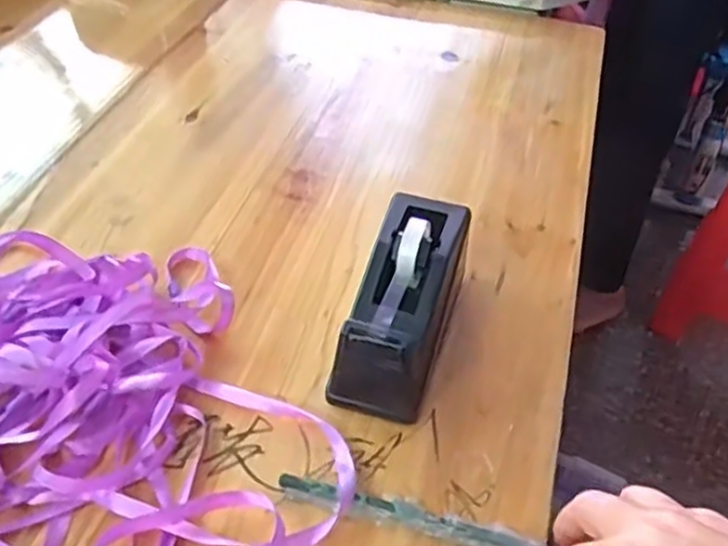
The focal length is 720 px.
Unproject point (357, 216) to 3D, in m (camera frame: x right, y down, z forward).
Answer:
(-0.006, -0.047, 0.603)

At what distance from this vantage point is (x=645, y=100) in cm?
119.1

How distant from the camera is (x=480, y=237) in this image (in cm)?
58.9

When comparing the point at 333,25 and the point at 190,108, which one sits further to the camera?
the point at 333,25

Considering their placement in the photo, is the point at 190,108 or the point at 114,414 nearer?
the point at 114,414

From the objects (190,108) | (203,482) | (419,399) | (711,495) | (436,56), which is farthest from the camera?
(711,495)

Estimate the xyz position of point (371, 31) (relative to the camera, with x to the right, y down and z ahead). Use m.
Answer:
(0.010, -0.295, 0.881)

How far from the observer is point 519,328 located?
514 mm

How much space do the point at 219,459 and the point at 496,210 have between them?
0.315 meters

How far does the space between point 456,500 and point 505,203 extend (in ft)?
0.956

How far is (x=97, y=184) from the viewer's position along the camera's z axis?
0.641 m

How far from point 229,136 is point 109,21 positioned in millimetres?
318

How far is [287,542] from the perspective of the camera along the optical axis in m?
0.389

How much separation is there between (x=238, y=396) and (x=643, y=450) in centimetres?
107.3

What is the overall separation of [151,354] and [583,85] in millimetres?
552

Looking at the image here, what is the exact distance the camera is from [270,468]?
17.15 inches

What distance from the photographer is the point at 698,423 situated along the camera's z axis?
134.9 cm

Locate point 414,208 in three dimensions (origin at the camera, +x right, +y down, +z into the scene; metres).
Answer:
(0.036, -0.045, 0.508)

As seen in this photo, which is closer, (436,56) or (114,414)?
(114,414)

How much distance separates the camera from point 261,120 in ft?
2.372

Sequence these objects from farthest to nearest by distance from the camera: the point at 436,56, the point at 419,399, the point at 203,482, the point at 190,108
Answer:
the point at 436,56
the point at 190,108
the point at 419,399
the point at 203,482

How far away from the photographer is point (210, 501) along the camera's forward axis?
16.00 inches

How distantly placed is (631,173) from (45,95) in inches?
37.15
